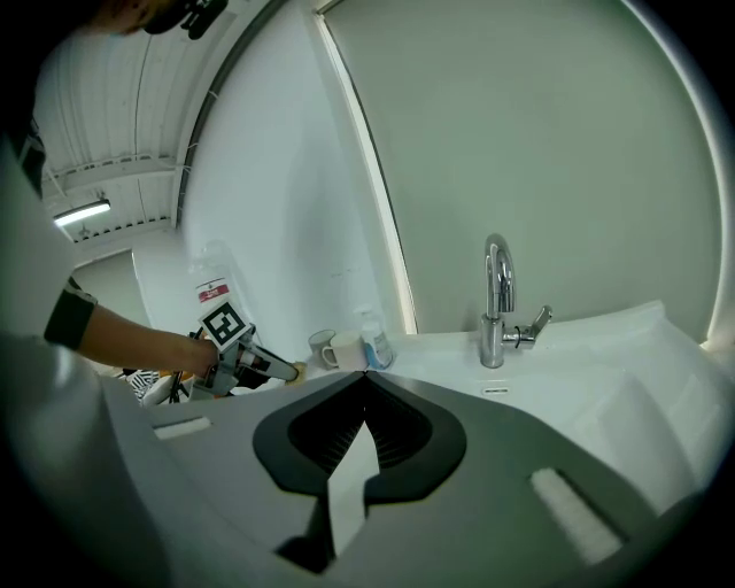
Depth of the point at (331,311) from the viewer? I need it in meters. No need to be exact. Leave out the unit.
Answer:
0.57
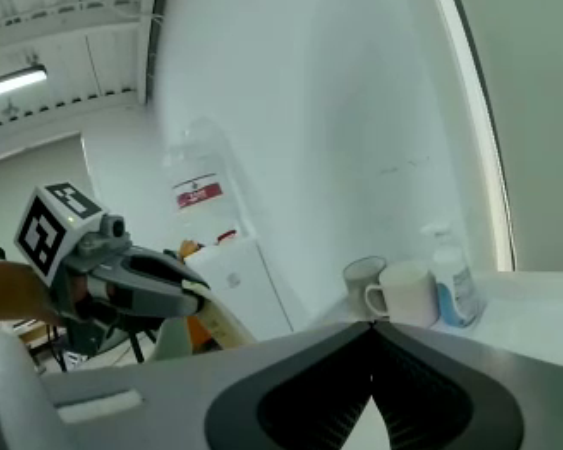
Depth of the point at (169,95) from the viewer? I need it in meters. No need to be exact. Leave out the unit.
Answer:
2.16
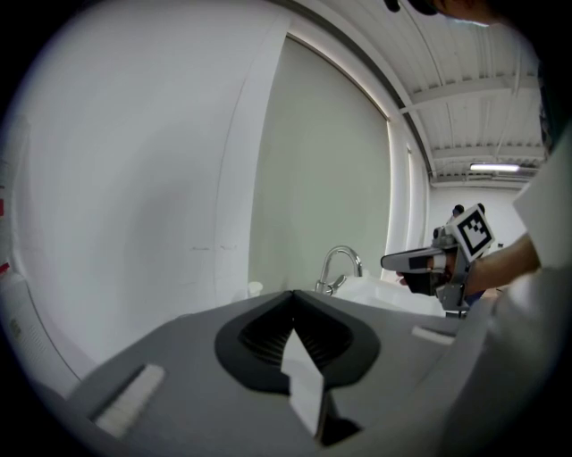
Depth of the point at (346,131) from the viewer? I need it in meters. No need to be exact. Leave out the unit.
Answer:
0.78
